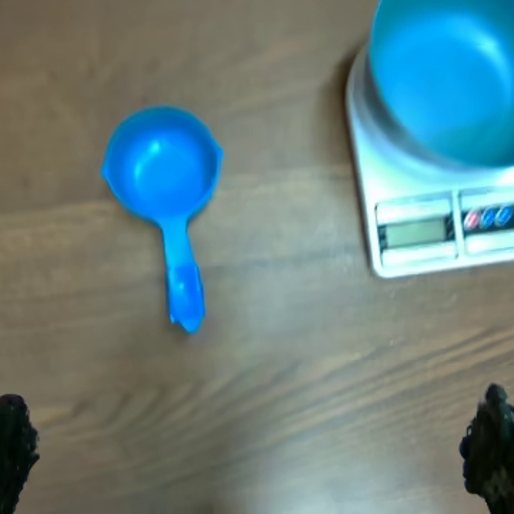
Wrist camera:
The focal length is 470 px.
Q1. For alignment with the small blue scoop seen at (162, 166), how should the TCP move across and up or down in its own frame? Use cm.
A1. left: 8.3 centimeters / down: 3.0 centimeters

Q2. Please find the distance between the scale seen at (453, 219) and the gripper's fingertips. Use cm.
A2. ~34.8 centimeters

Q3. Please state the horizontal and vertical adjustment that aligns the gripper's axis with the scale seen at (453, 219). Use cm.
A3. right: 16.4 centimeters / down: 7.1 centimeters

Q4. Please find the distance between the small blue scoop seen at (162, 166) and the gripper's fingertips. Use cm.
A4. ~32.4 centimeters

